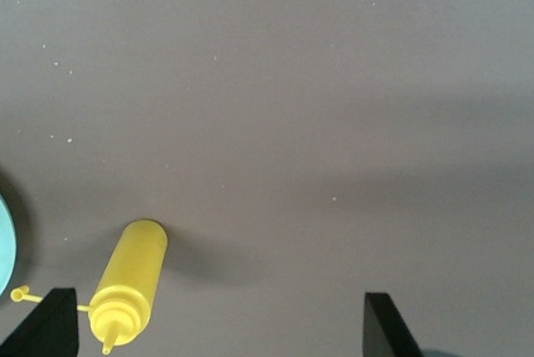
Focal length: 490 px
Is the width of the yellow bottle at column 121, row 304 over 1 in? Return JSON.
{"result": true}
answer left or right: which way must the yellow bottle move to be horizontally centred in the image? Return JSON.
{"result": "right"}
